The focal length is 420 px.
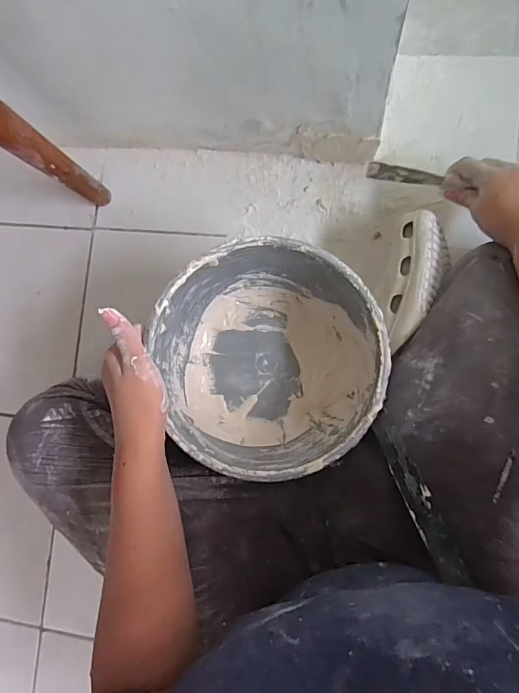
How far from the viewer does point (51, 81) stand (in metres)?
0.507

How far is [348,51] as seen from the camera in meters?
0.403

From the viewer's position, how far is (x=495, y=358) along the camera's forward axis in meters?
0.404

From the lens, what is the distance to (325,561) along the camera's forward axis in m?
0.399

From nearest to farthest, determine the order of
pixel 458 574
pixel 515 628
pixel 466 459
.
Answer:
pixel 515 628 → pixel 458 574 → pixel 466 459

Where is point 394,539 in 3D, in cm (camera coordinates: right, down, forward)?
(12.2, 17.5, 37.5)

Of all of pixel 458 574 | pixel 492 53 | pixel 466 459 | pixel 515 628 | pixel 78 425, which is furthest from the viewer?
pixel 492 53

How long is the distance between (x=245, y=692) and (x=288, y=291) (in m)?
0.390

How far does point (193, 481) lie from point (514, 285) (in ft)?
1.270

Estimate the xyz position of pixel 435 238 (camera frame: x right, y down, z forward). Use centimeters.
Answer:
(20.3, -12.4, 48.0)

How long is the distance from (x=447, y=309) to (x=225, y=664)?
0.381 metres

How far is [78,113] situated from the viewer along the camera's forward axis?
0.561 m

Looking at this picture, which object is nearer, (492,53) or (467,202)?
(467,202)

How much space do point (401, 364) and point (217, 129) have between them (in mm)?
399

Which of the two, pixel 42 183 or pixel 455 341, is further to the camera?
pixel 42 183

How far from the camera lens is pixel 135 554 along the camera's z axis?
1.155ft

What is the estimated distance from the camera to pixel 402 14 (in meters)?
0.356

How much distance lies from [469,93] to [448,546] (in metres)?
0.582

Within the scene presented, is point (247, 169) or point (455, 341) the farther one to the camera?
point (247, 169)

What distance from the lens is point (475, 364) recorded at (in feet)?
1.342

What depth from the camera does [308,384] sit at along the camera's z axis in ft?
1.667

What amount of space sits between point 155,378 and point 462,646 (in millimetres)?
288

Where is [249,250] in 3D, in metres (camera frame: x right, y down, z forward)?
(-0.010, -0.099, 0.431)
